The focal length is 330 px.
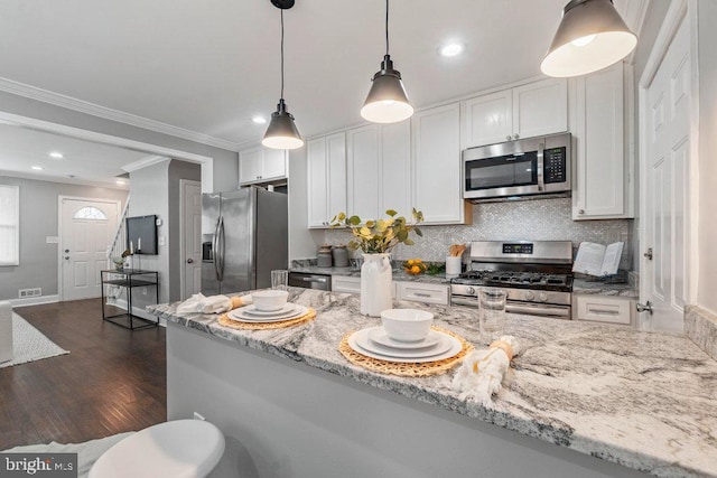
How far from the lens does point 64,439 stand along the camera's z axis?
6.86 ft

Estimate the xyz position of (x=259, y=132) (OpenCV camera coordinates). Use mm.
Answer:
(-1184, -1271, 3945)

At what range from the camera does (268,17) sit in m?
1.94

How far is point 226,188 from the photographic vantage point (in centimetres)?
445

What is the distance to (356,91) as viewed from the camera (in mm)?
2895

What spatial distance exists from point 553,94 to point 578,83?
0.55ft

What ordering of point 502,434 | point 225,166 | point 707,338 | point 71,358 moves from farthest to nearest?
point 225,166
point 71,358
point 707,338
point 502,434

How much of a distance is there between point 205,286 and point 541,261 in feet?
12.1

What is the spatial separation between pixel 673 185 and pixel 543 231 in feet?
4.77

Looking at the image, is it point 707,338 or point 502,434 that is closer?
point 502,434

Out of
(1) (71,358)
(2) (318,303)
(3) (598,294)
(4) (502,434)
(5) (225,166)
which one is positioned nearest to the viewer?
(4) (502,434)

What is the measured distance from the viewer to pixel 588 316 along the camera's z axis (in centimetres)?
219

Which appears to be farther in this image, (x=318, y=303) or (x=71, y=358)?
(x=71, y=358)

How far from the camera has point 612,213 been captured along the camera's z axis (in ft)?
7.87

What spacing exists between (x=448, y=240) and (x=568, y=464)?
111 inches

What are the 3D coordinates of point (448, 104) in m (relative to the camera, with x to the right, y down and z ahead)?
(0.84, -1.25, 3.07)

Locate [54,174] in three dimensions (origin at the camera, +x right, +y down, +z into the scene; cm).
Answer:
(-570, -122, 619)

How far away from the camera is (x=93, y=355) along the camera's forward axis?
3.59 meters

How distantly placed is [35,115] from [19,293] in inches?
211

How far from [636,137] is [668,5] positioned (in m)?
1.02

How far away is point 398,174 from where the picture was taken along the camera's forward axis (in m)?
3.38

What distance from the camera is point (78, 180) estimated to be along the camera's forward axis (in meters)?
6.79
